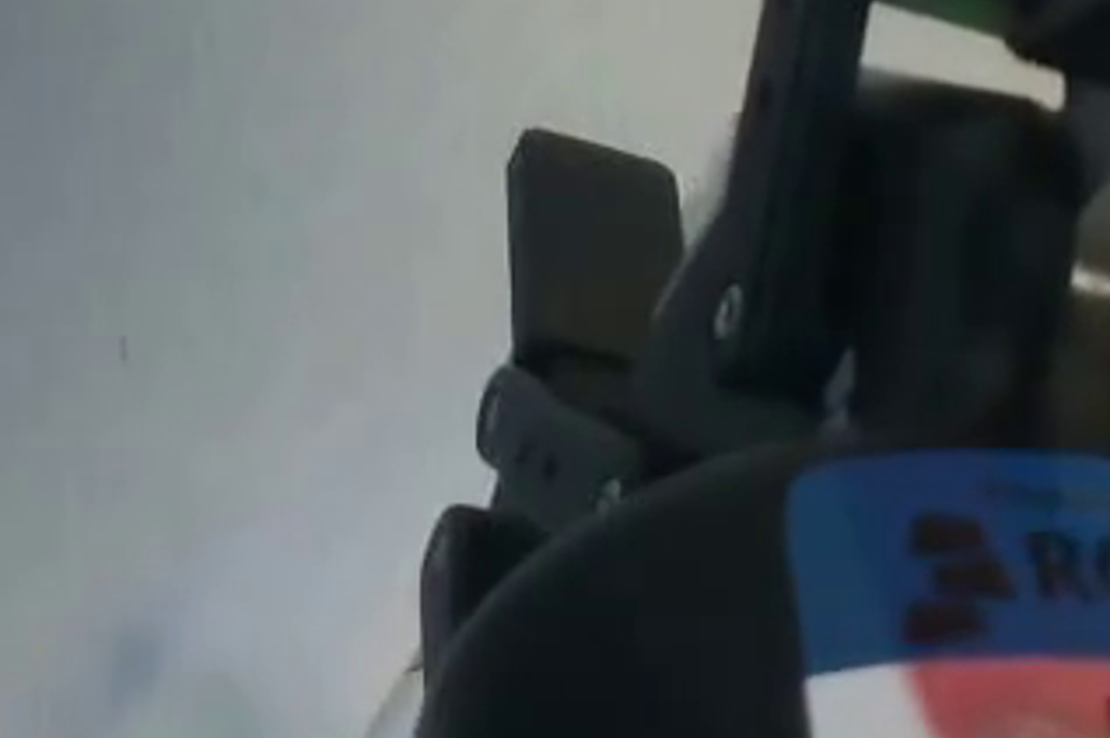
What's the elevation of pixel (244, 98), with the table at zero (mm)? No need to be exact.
0 mm
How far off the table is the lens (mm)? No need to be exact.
346 mm
